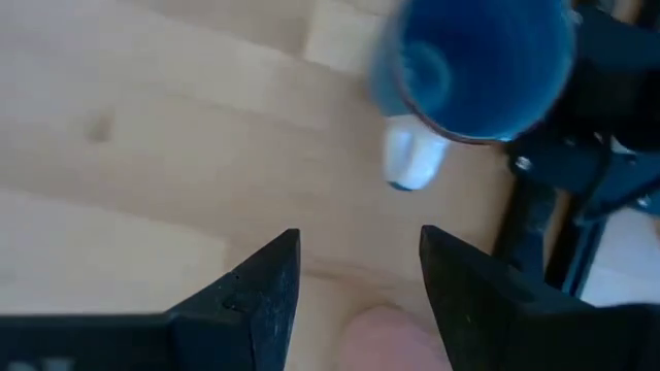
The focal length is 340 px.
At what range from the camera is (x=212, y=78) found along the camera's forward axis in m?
0.231

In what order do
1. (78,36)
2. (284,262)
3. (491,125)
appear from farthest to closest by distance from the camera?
(78,36), (491,125), (284,262)

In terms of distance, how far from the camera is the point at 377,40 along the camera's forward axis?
239mm

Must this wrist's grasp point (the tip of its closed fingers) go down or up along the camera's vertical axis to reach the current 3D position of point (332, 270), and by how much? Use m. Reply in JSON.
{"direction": "down", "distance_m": 0.046}

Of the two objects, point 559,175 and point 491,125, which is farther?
point 559,175

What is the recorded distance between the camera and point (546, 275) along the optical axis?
0.263 m

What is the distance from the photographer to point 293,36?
23.3 cm

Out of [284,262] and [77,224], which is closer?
[284,262]

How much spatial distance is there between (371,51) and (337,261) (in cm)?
15.8

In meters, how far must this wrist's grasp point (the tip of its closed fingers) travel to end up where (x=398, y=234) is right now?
0.159

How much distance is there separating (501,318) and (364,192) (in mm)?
190

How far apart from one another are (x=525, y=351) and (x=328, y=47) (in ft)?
0.727

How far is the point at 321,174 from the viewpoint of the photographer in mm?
248

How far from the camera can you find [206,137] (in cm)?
23.6

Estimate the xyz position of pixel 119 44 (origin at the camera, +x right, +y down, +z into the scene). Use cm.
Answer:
(-14.2, -9.5, 22.2)

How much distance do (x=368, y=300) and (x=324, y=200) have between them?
3.50 inches

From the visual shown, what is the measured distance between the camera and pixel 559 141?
0.243 metres

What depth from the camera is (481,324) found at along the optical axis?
0.072 m

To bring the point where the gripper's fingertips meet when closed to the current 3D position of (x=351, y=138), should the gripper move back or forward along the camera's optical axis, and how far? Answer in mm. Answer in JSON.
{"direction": "forward", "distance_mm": 138}

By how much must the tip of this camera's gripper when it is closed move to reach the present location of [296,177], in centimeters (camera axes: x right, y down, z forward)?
(-3.6, -2.5, 13.8)

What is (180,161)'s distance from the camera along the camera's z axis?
9.30 inches

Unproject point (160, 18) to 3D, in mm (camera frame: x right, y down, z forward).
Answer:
(-114, -113, 222)

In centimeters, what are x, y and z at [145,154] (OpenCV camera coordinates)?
(-13.0, -2.3, 23.3)

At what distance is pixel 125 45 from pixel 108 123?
53 mm

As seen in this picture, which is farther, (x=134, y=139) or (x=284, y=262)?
(x=134, y=139)

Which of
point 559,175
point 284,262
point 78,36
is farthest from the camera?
point 559,175
